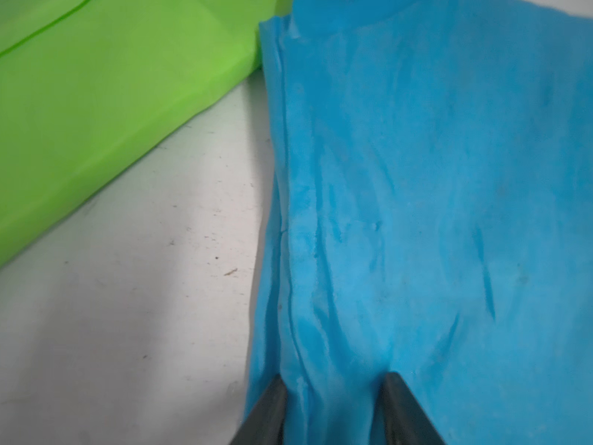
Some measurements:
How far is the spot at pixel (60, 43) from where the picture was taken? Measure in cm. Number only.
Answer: 11.0
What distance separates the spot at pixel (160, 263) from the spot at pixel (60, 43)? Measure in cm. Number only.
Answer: 9.3
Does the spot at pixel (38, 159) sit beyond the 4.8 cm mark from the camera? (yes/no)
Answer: yes
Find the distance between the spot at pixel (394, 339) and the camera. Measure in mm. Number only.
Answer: 88
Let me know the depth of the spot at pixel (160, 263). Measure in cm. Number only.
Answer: 10.7
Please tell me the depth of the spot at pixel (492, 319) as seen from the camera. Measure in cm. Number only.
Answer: 9.3
